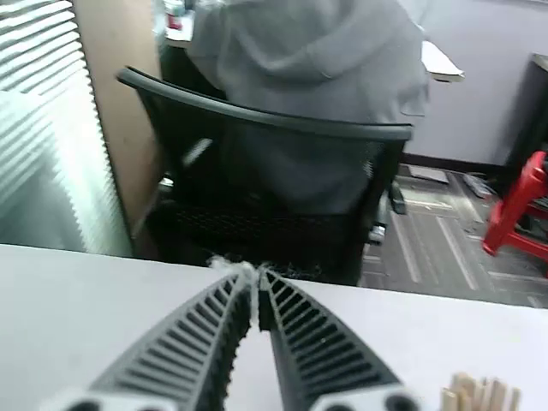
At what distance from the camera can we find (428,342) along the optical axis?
0.49 metres

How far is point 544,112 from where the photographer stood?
210.2 centimetres

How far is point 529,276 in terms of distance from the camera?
5.850ft

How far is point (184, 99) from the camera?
0.63 m

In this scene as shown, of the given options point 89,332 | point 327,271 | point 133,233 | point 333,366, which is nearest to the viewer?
point 333,366

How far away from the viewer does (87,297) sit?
0.50 meters

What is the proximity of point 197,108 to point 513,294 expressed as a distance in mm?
1676

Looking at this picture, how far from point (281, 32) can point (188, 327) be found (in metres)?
0.64

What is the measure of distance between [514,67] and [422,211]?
0.94m

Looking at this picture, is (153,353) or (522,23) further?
(522,23)

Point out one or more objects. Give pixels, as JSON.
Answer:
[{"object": "office chair", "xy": [282, 171]}]

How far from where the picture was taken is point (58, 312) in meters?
0.48

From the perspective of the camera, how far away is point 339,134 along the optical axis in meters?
0.59

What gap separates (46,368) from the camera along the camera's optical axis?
424 millimetres

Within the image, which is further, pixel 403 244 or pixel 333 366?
pixel 403 244

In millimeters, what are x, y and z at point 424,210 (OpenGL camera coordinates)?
(842, -51, -2072)

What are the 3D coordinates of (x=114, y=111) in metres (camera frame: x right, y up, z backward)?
(-0.398, 0.234, -1.027)

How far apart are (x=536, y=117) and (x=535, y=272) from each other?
0.90m
